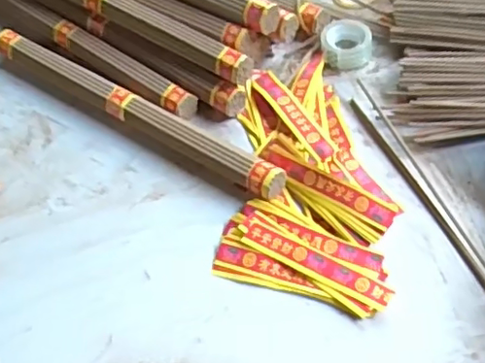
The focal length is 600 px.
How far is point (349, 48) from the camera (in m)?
0.54
